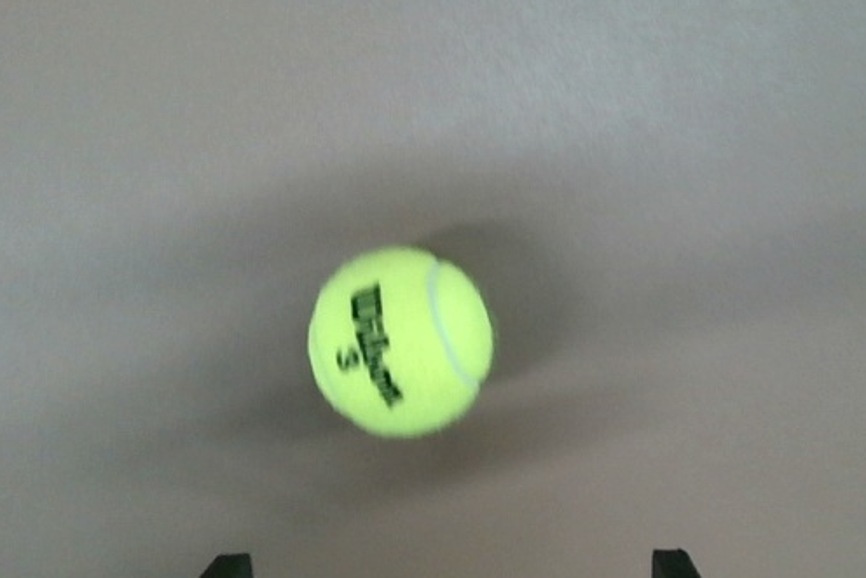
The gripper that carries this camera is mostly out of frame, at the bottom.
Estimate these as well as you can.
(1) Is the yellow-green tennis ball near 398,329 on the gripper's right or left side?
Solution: left
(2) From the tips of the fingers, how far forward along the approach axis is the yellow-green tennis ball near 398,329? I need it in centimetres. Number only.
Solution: 8.0
